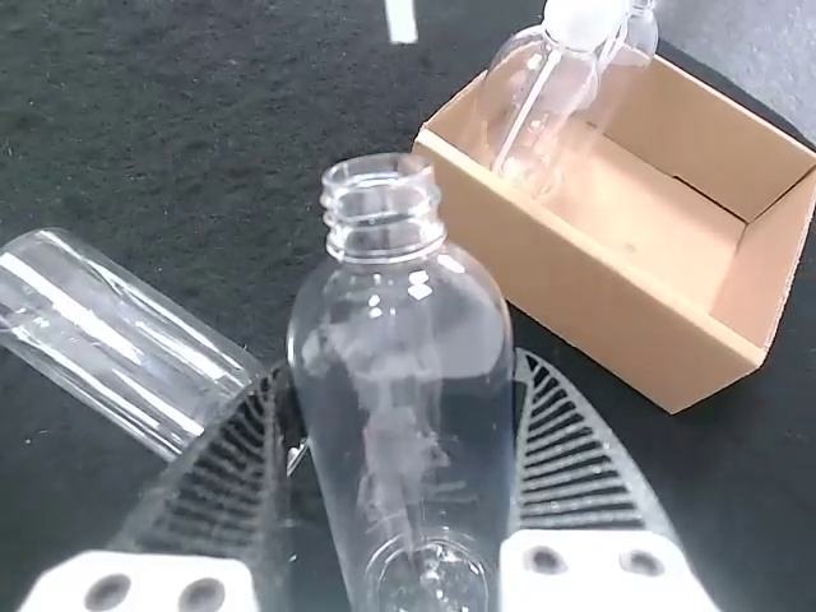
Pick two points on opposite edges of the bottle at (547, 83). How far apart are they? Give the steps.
Physical size: about 4.0 cm
Endpoints: (495, 60), (590, 103)
Size in pixels = sqrt((590 - 495)^2 + (103 - 60)^2) = 104 px
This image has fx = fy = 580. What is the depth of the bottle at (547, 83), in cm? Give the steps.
Distance = focal length * physical size / size in pixels = 580 * 4.0 / 104 = 22.3 cm
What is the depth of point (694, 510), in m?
0.222
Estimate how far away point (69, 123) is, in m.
0.257
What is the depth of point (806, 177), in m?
0.291
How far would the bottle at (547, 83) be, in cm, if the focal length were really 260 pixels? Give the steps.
Distance = focal length * physical size / size in pixels = 260 * 4.0 / 104 = 10.0 cm
